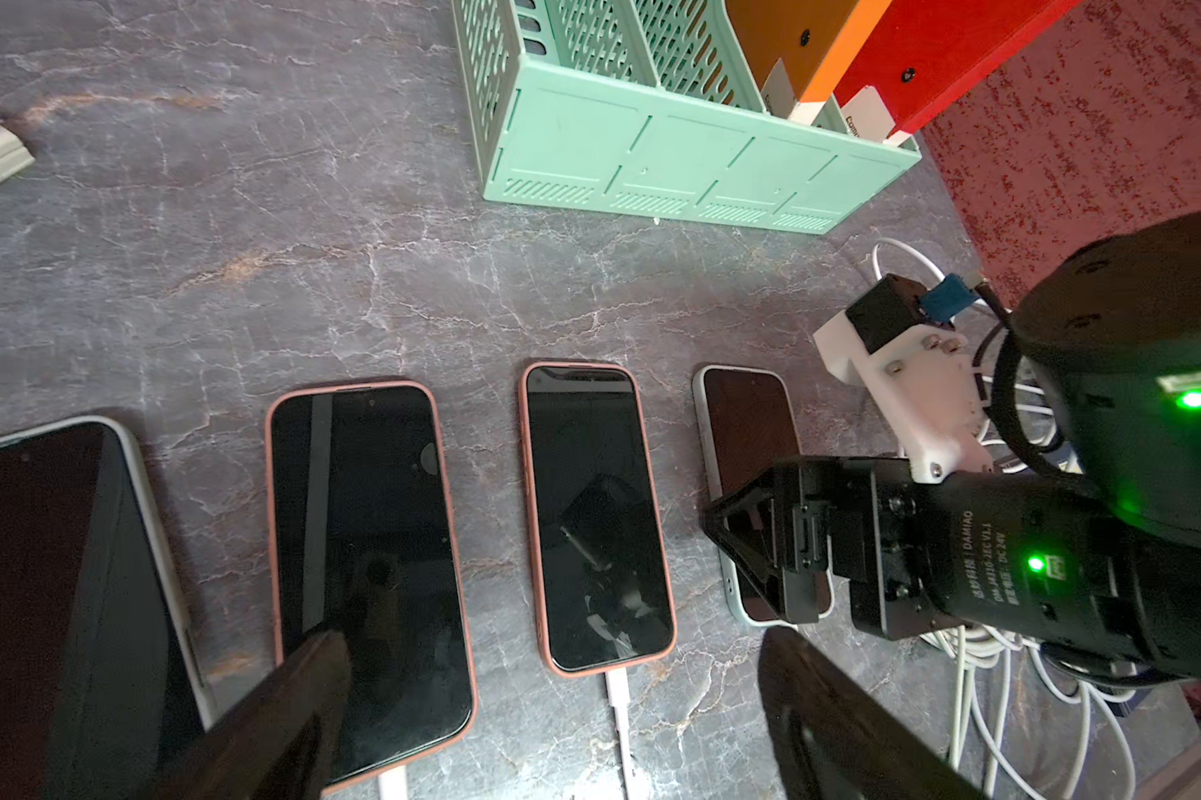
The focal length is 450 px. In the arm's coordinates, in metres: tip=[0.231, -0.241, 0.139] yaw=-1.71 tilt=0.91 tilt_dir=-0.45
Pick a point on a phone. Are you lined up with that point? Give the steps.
Phone: pixel (600, 575)
Going straight down, the gripper lands at: (452, 619)
Gap right in the image: about 0.074 m
Gap up in the image: about 0.017 m
Image right, in the arm's axes = (cos(yaw), sin(yaw)) = (cos(-1.71), sin(-1.71)) = (-0.139, -0.990)
Image up, in the arm's axes = (-sin(yaw), cos(yaw)) = (0.990, -0.139)
Move = gap right * image right + gap up * image up = 0.074 * (-0.139, -0.990) + 0.017 * (0.990, -0.139) = (0.007, -0.076) m
Target = tip + move = (0.231, -0.241) + (0.007, -0.076) = (0.238, -0.317) m
Length of the move = sqrt(0.007^2 + (-0.076)^2) = 0.076 m
Lined up (within 0.02 m)? 0.076 >= 0.02, so no
